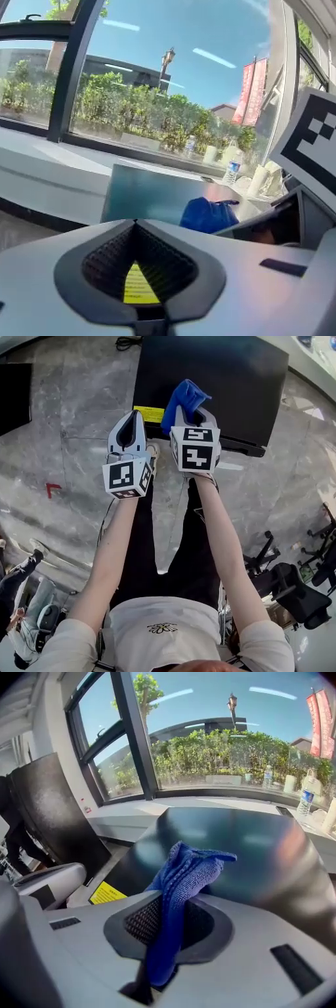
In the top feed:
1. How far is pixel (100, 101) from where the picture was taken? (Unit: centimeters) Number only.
72.7
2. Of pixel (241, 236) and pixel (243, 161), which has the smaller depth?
pixel (241, 236)
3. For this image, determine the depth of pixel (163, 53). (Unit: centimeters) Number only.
73.3
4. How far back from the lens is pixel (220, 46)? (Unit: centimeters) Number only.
82.2
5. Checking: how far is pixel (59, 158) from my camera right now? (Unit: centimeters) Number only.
47.6
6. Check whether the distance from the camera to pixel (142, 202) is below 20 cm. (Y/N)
N
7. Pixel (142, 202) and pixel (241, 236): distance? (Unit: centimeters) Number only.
18.2
